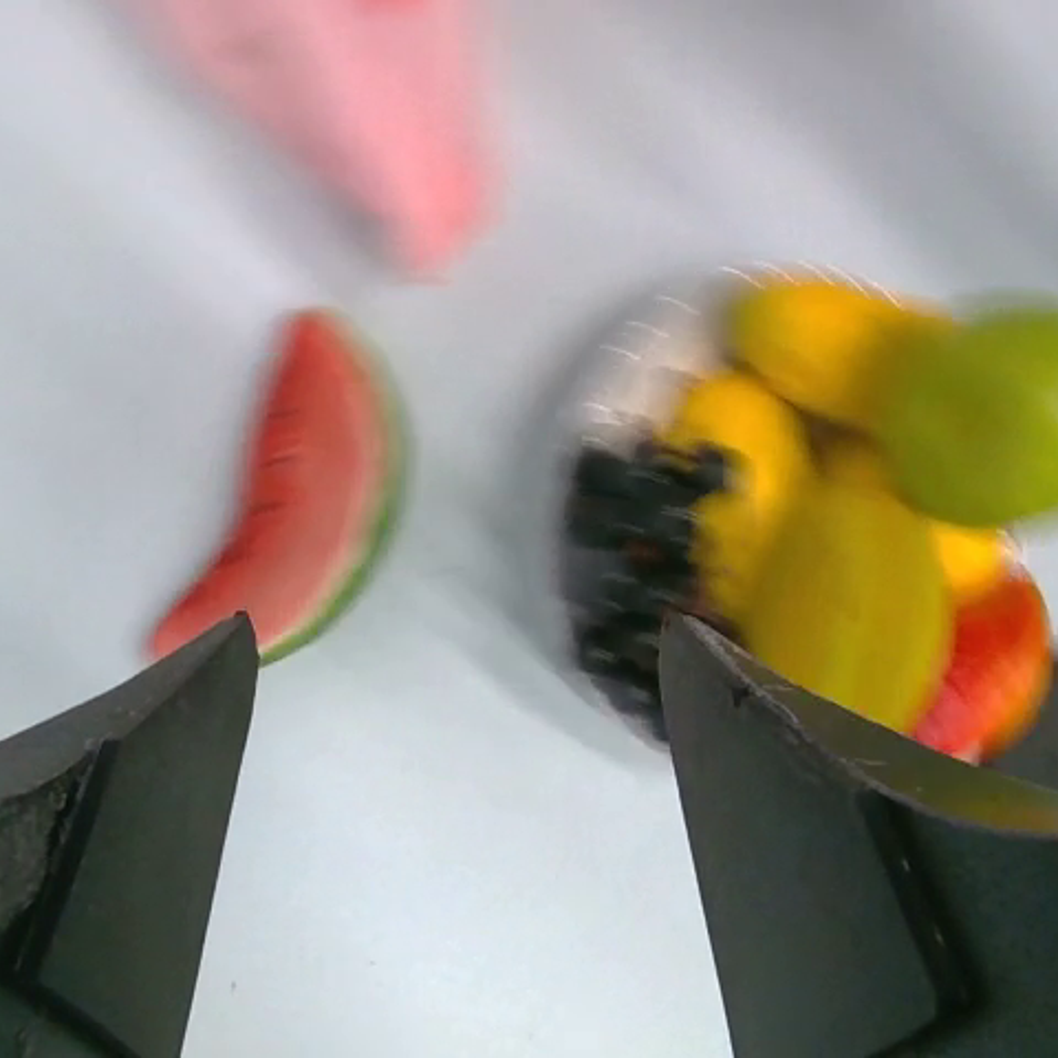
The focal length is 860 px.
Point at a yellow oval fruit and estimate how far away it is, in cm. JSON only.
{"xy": [847, 618], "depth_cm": 27.7}
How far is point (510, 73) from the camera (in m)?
0.351
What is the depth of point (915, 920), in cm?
6.7
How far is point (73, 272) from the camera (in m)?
0.323
